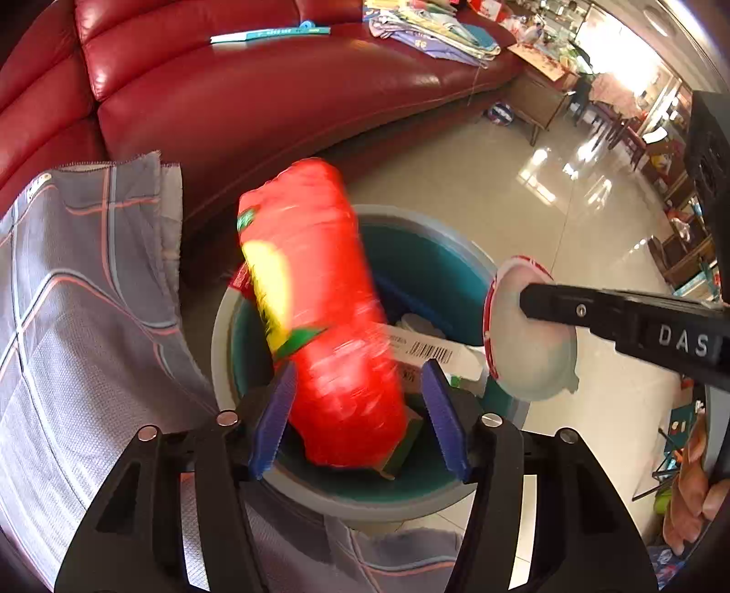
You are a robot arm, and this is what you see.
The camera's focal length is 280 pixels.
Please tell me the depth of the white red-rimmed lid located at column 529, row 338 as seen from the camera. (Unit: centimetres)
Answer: 12.0 cm.
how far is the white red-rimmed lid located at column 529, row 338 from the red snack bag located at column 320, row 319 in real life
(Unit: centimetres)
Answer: 11.3 cm.
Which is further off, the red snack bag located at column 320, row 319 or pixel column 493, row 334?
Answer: The red snack bag located at column 320, row 319.
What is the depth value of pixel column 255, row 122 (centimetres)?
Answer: 32.0 cm.
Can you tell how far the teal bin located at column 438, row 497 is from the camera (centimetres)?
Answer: 13.6 cm.
